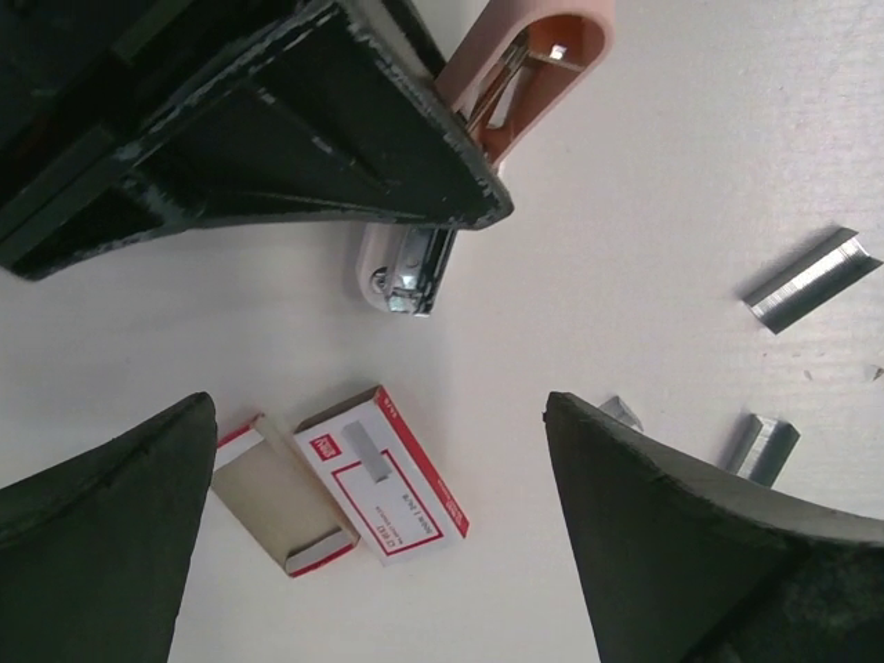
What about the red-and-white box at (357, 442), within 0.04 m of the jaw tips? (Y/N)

N

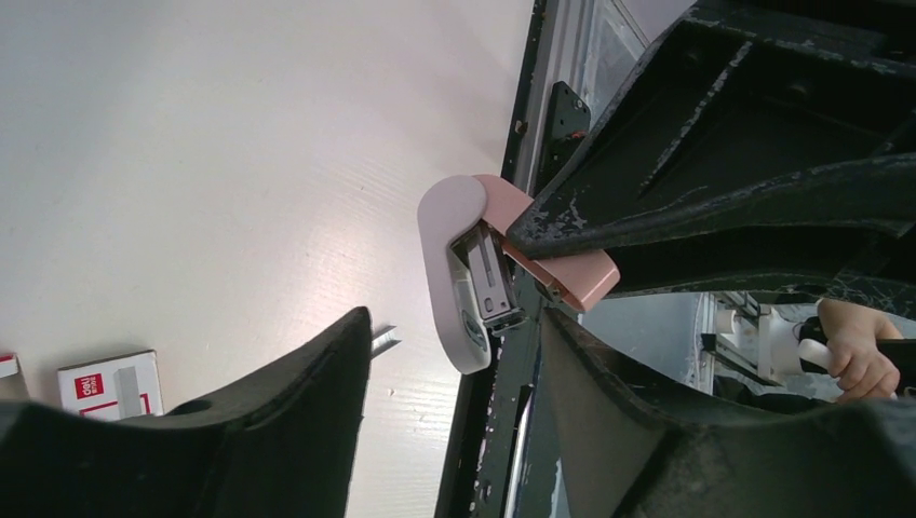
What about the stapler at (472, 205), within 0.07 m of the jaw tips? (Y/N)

Y

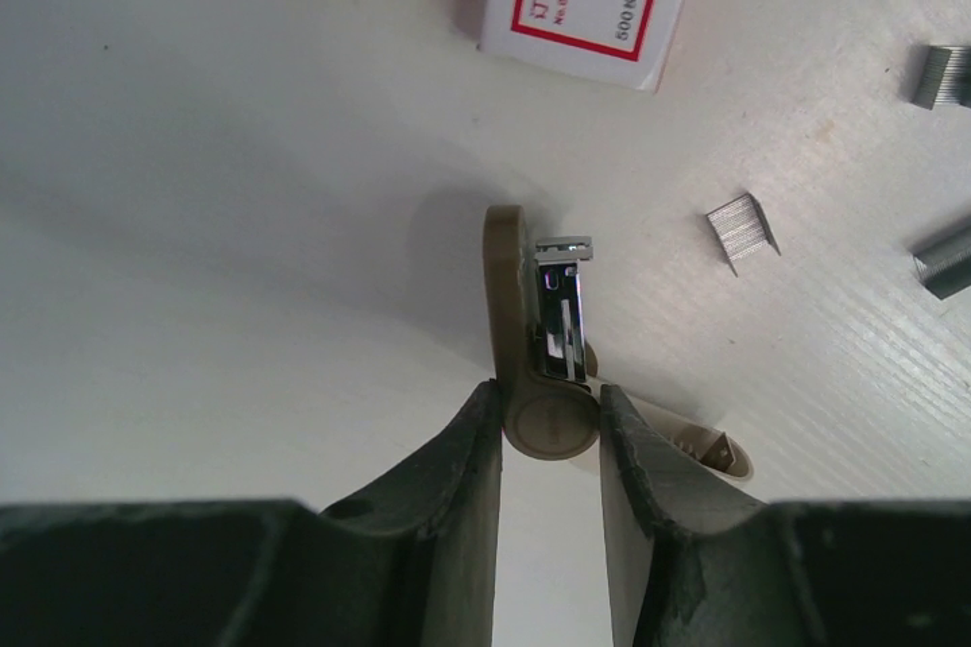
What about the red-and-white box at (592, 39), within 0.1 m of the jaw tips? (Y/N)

Y

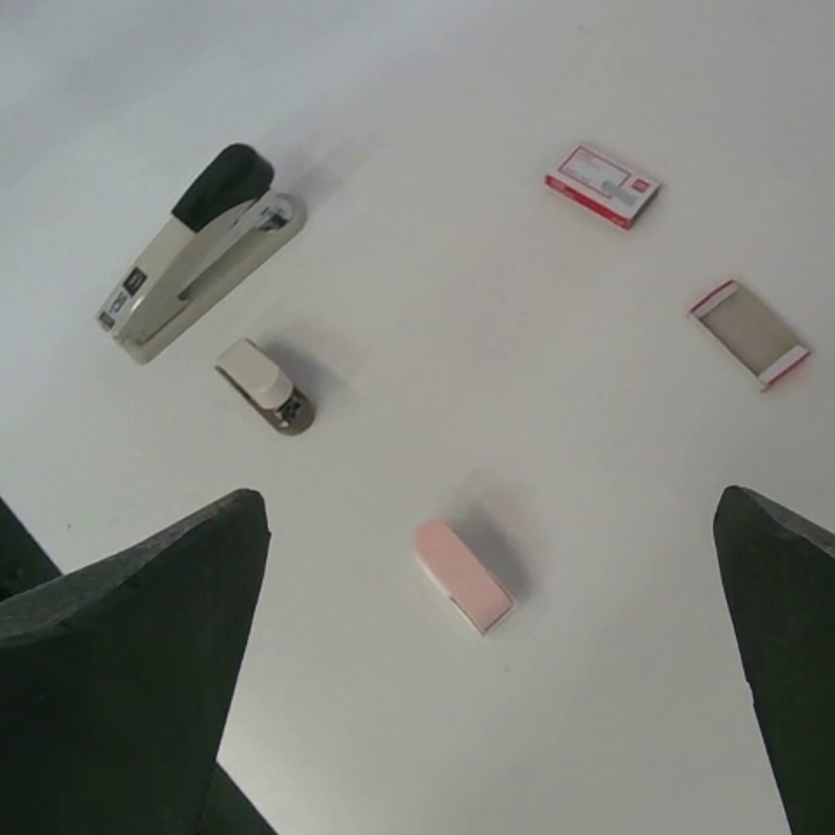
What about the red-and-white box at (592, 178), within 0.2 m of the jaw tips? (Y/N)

N

